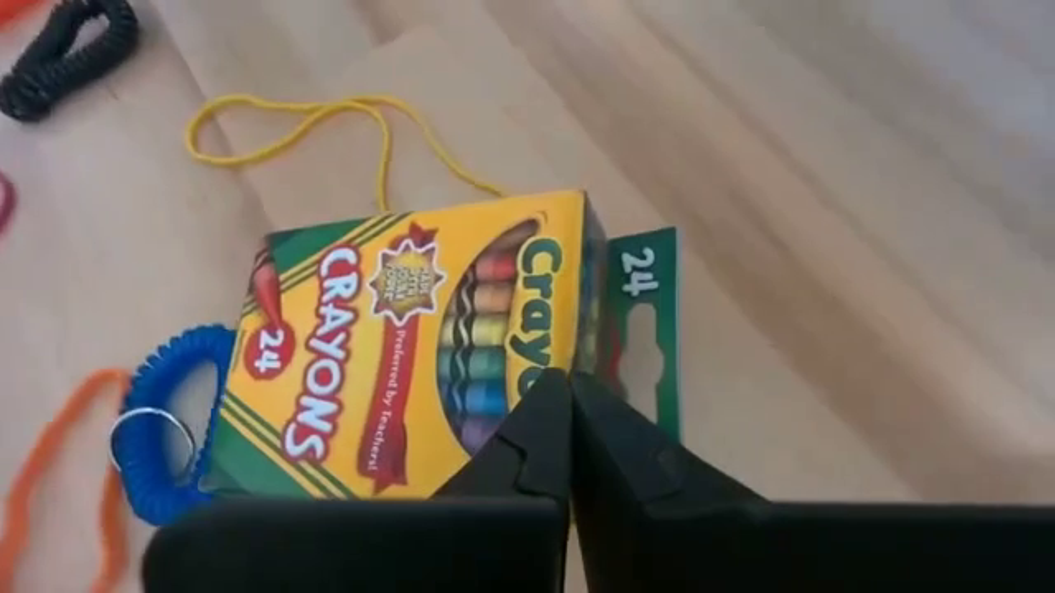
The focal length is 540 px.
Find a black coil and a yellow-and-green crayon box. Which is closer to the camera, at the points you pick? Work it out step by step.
Black coil: at (53, 71), depth ≈ 21.1 cm
Yellow-and-green crayon box: at (434, 303), depth ≈ 12.7 cm
Compare the depths: 12.7 < 21.1
Closer to the camera: yellow-and-green crayon box
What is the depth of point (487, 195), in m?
0.188
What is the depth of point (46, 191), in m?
0.200
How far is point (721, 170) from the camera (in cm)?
18.5
